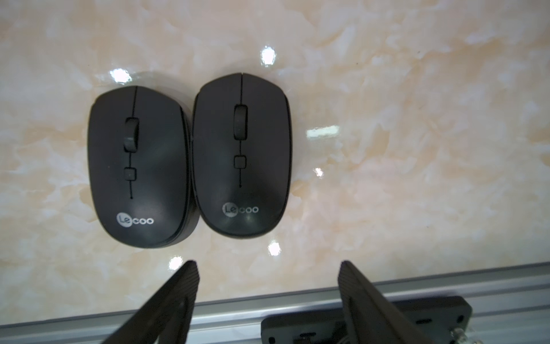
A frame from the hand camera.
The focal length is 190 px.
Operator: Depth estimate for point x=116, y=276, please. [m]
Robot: 0.163
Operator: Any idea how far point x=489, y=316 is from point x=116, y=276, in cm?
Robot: 36.2
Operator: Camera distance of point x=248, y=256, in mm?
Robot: 160
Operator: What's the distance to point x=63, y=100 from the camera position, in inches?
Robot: 4.6
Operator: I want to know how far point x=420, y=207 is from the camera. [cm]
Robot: 14.9
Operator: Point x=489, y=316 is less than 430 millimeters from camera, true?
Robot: yes
